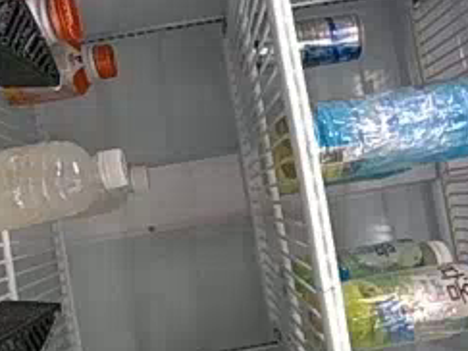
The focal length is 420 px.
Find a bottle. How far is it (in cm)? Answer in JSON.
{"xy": [29, 186], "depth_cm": 30.1}
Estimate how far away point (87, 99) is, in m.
0.61
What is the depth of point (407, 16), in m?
0.61
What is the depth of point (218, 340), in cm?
60.1
